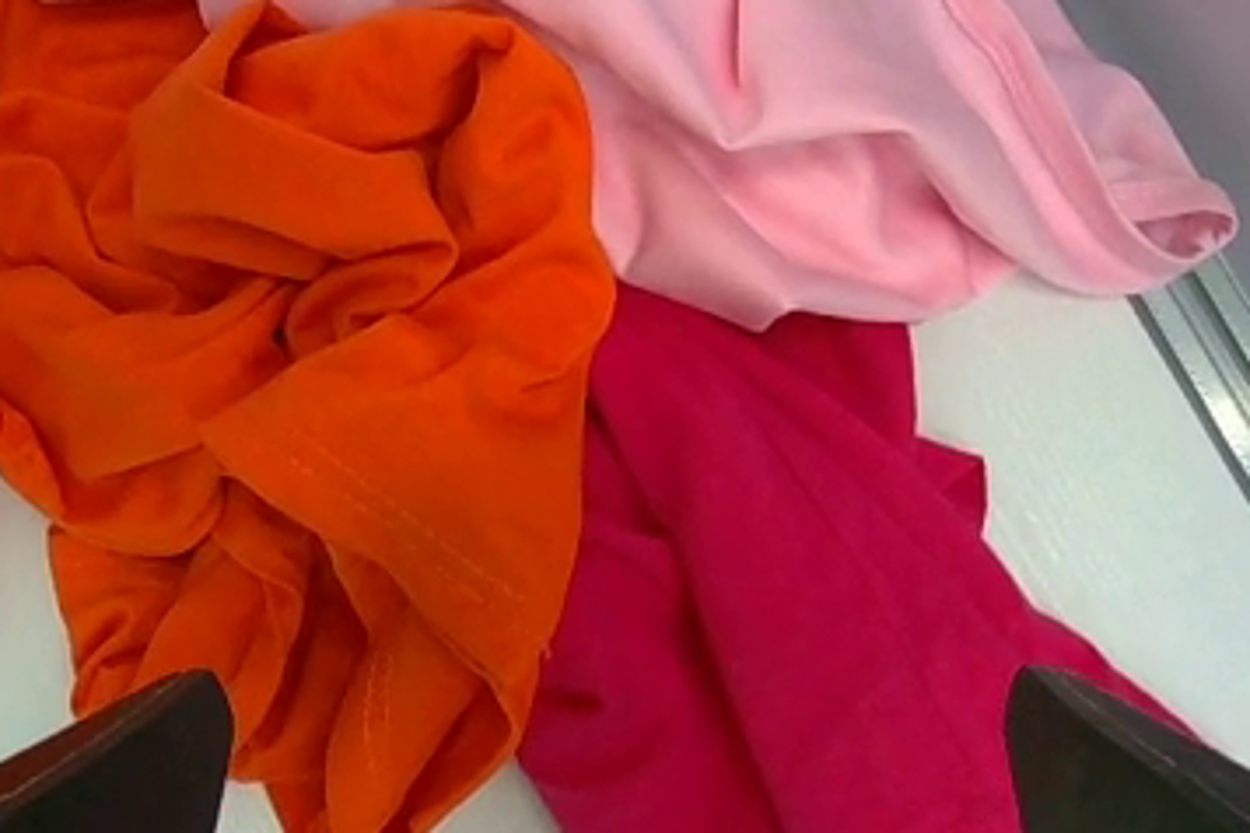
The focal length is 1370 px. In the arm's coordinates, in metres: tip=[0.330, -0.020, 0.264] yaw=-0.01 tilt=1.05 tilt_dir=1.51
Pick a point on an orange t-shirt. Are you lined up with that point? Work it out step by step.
Orange t-shirt: at (257, 288)
Where the gripper would land if lowered straight down: (560, 743)
Error right in the picture ≈ -0.076 m
Error up in the picture ≈ 0.111 m
Picture right, in the arm's axes = (cos(yaw), sin(yaw)) = (cos(-0.01), sin(-0.01)) = (1.000, -0.010)
Picture up, in the arm's axes = (-sin(yaw), cos(yaw)) = (0.010, 1.000)
Move = error right · picture right + error up · picture up = -0.076 · (1.000, -0.010) + 0.111 · (0.010, 1.000) = (-0.075, 0.112) m
Target = tip + move = (0.330, -0.020) + (-0.075, 0.112) = (0.255, 0.092) m
Length of the move = √((-0.075)² + 0.112²) = 0.135 m
Lined up (within 0.02 m)? 0.135 ≥ 0.02, so no
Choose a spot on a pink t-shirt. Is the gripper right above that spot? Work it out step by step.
Pink t-shirt: at (856, 113)
Where the gripper would land if lowered straight down: (560, 743)
Error right in the picture ≈ 0.073 m
Error up in the picture ≈ 0.158 m
Picture right, in the arm's axes = (cos(yaw), sin(yaw)) = (cos(-0.01), sin(-0.01)) = (1.000, -0.010)
Picture up, in the arm's axes = (-sin(yaw), cos(yaw)) = (0.010, 1.000)
Move = error right · picture right + error up · picture up = 0.073 · (1.000, -0.010) + 0.158 · (0.010, 1.000) = (0.075, 0.157) m
Target = tip + move = (0.330, -0.020) + (0.075, 0.157) = (0.405, 0.137) m
Length of the move = √(0.075² + 0.157²) = 0.174 m
Lined up (within 0.02 m)? 0.174 ≥ 0.02, so no
